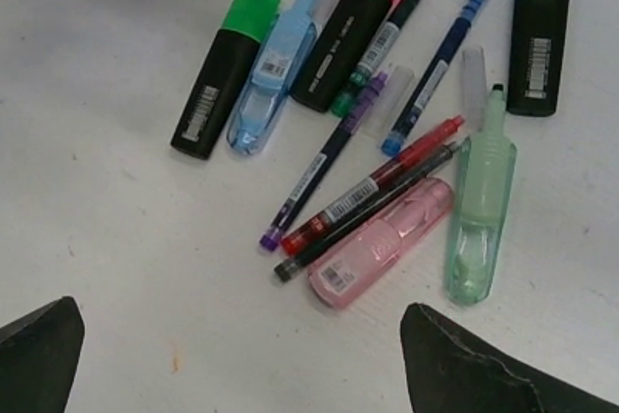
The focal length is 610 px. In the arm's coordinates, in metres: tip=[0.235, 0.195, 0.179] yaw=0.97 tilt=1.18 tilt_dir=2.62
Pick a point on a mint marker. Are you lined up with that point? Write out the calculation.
Mint marker: at (479, 202)
Where the gripper would land if it went straight down: (312, 371)
Gap right in the picture ≈ 0.085 m
Gap up in the picture ≈ 0.079 m
Picture right, in the arm's axes = (cos(yaw), sin(yaw)) = (cos(0.97), sin(0.97)) = (0.565, 0.825)
Picture up, in the arm's axes = (-sin(yaw), cos(yaw)) = (-0.825, 0.565)
Move = gap right × picture right + gap up × picture up = 0.085 × (0.565, 0.825) + 0.079 × (-0.825, 0.565) = (-0.017, 0.115) m
Target = tip + move = (0.235, 0.195) + (-0.017, 0.115) = (0.218, 0.310) m
Distance to move = √((-0.017)² + 0.115²) = 0.116 m
Lined up (within 0.02 m)? 0.116 ≥ 0.02, so no
